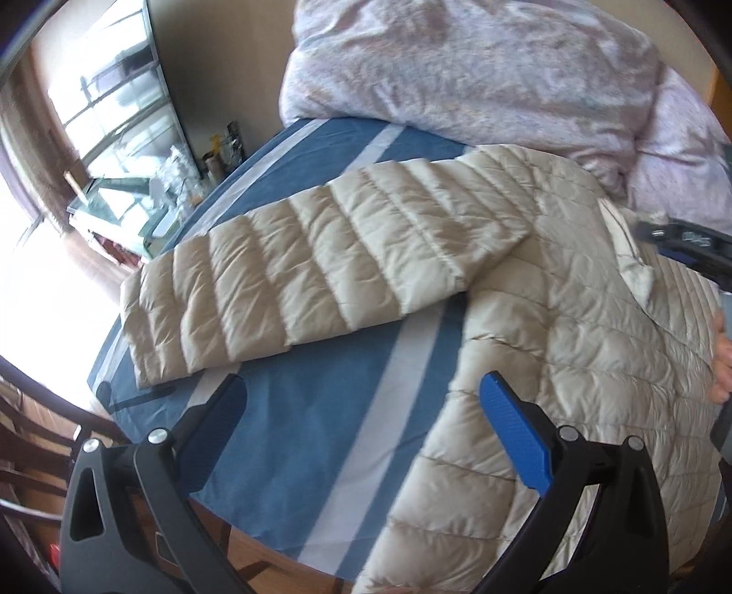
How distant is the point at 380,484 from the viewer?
6.48 inches

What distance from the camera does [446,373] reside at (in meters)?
0.204

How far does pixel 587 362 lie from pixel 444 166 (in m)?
0.250

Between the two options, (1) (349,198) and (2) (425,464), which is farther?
(1) (349,198)

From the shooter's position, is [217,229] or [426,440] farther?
[217,229]

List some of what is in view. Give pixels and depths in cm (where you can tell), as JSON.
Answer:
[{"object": "pinkish quilt", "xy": [481, 69]}, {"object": "blue striped bed sheet", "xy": [320, 411], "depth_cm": 19.2}, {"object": "beige quilted jacket", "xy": [572, 320], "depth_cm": 18.9}]

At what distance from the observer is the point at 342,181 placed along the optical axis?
276 millimetres

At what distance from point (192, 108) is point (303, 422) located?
868mm

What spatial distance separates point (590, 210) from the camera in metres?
0.258

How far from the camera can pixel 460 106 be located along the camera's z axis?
319mm

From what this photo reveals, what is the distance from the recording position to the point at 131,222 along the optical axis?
0.727 m

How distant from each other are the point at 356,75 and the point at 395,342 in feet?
1.243

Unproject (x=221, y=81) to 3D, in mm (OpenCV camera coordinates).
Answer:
(-380, -575, 500)

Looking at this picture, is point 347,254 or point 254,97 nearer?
point 347,254

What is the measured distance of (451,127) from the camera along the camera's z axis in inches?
13.22

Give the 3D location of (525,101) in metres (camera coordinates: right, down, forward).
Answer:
(0.229, -0.285, 0.280)

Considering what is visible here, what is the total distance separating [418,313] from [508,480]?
0.146 meters

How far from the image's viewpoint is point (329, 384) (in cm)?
20.2
